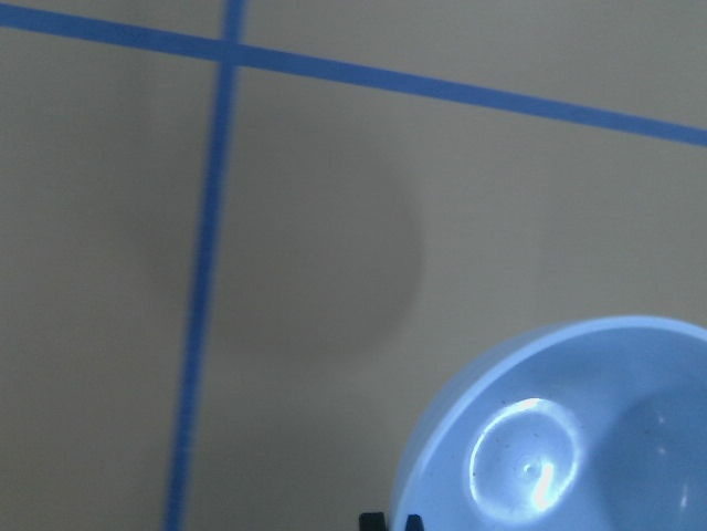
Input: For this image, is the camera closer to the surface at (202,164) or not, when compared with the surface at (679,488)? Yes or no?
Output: No.
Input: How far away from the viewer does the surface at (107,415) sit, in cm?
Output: Approximately 26.9 cm.
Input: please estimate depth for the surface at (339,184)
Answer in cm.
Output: Looks like 27.6 cm.
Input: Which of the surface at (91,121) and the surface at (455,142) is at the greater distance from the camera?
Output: I'd go with the surface at (455,142).
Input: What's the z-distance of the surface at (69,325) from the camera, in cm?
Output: Estimated at 25.9 cm.
